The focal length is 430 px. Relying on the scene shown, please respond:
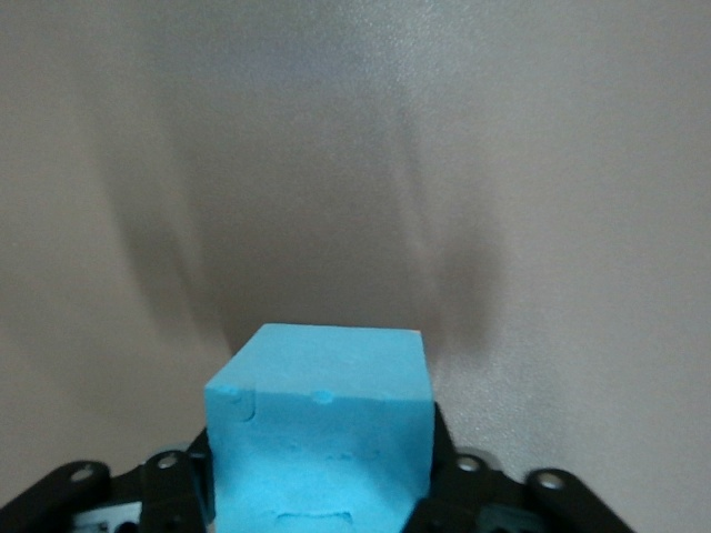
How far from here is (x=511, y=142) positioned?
5.88 inches

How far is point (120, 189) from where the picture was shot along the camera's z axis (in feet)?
0.557

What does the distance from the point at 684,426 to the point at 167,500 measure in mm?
178

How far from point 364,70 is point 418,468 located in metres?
0.129

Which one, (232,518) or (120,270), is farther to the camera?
(120,270)

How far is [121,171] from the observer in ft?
0.552

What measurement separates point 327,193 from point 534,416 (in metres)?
0.117

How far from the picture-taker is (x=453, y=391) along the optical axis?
0.553ft

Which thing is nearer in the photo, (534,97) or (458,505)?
(458,505)

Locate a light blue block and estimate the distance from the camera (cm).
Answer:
(323, 422), 11.5 cm

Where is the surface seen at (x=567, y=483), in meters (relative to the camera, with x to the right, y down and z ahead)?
(0.050, 0.051, 0.102)

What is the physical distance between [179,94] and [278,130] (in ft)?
0.132

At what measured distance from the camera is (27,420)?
0.196 metres

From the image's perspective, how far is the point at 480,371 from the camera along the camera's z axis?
6.52 inches

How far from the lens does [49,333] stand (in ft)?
0.609

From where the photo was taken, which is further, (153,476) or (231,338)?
(231,338)

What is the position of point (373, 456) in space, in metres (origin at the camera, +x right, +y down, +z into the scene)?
(0.004, 0.050, 0.116)

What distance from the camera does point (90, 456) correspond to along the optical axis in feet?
0.640
